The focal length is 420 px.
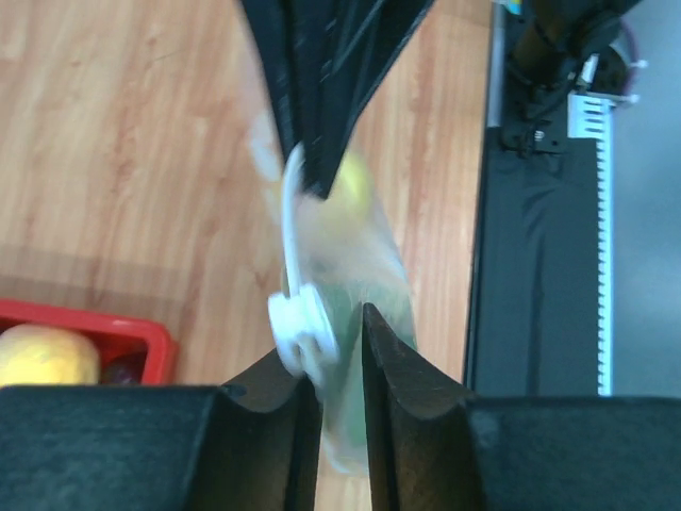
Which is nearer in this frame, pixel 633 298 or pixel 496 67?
pixel 633 298

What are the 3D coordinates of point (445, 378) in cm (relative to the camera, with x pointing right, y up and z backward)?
(2.0, -2.4, -8.4)

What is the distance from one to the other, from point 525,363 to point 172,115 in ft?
1.421

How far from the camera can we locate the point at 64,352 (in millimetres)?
323

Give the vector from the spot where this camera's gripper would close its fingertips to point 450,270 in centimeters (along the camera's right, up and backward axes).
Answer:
(10.3, 0.8, -26.1)

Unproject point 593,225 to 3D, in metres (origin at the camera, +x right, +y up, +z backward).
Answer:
(0.248, 0.034, -0.416)

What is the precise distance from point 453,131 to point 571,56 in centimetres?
12.2

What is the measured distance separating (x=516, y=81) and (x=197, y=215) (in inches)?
14.27

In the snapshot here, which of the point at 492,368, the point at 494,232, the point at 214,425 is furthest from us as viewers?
the point at 494,232

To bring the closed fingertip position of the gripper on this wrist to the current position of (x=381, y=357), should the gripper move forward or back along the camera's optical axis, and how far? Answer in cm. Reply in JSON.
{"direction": "back", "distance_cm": 5.4}

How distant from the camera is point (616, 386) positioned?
15.27 inches

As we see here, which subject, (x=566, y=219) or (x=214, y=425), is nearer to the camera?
(x=214, y=425)

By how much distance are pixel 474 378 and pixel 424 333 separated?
6.2 cm

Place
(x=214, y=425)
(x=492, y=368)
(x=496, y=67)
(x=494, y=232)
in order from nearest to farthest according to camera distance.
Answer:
(x=214, y=425) → (x=492, y=368) → (x=494, y=232) → (x=496, y=67)

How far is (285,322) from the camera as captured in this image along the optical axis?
99mm

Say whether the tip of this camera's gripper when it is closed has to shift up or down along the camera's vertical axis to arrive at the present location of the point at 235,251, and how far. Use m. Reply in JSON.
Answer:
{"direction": "up", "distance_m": 0.027}

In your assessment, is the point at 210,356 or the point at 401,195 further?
the point at 401,195

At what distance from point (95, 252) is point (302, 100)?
383 mm

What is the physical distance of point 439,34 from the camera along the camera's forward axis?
459 mm

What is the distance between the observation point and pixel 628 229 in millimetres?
416

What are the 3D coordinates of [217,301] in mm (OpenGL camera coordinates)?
(-125, -42, -399)

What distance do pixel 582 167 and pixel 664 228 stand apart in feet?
0.333

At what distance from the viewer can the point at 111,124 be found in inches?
16.96

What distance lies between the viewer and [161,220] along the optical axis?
413 millimetres

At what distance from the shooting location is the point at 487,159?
1.410 feet

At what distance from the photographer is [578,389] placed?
1.266 ft

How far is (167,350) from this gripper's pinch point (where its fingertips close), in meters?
0.225
